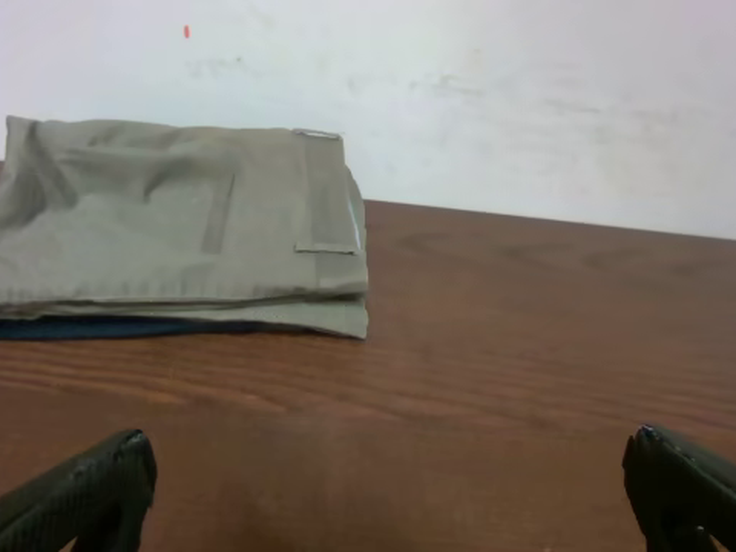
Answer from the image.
- How far must I push the gripper forward so the fingertips line up with the navy shorts near (83, 325)? Answer in a sentence.
- The forward offset of the navy shorts near (83, 325) from the gripper's fingertips along the approach axis is 223 mm.
- Determine if the navy shorts near (83, 325) is positioned left of the end effector. Answer yes or no.
- Yes.
